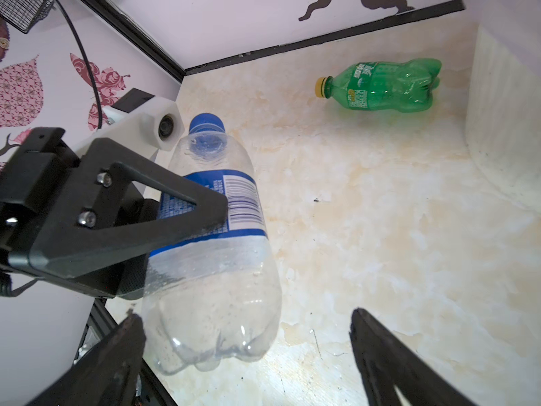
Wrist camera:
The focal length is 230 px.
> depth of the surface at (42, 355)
57.7 cm
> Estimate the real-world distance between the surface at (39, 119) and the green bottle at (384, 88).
72.5 cm
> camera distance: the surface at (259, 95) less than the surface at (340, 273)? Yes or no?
No
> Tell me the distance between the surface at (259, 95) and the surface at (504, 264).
45.7 cm
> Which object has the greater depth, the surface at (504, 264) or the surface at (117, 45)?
The surface at (117, 45)
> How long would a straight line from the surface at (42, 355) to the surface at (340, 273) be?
82.1 cm
